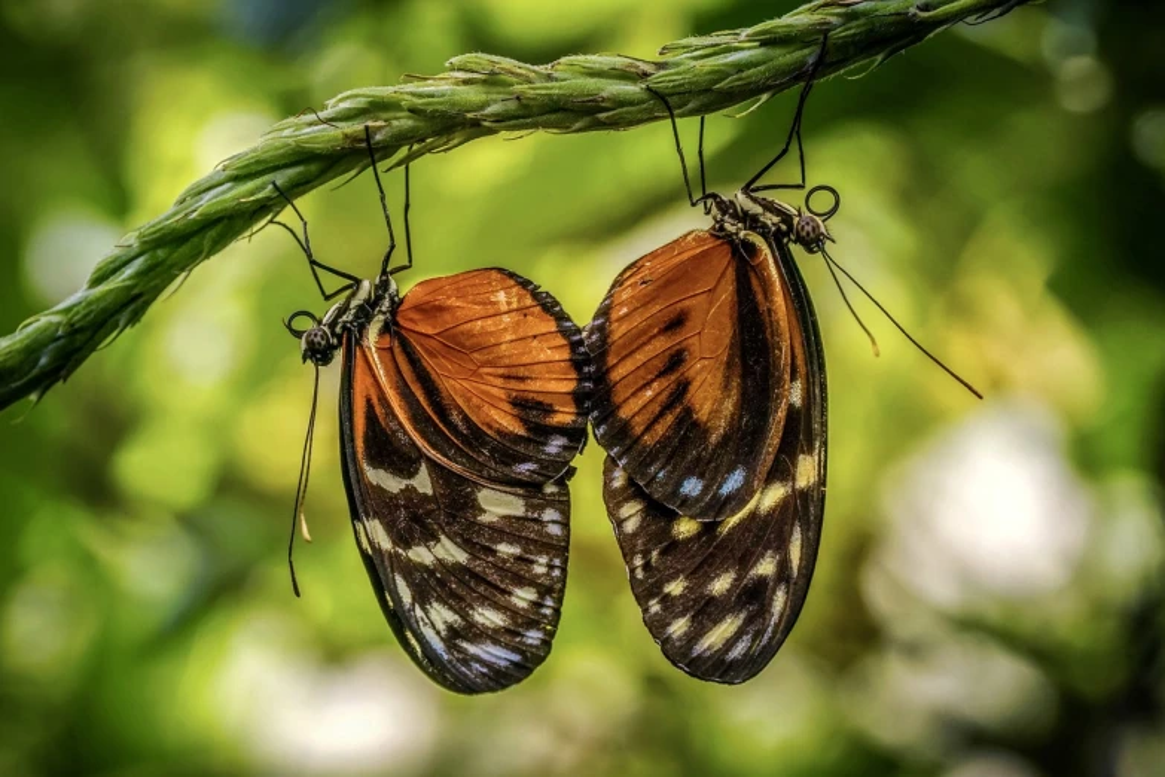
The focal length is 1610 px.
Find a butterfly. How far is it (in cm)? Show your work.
Pixel: (719, 421)
Endpoints: (705, 676), (822, 46)
Apparent size = sqrt((822 - 705)**2 + (676 - 46)**2) = 641 px
Physical size ~ 6.3 cm
Distance from the camera = focal length * physical size / apparent size = 1610 * 6.3 / 641 = 15.8 cm
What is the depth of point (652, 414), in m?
0.155
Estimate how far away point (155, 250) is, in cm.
13.5
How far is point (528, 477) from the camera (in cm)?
15.3
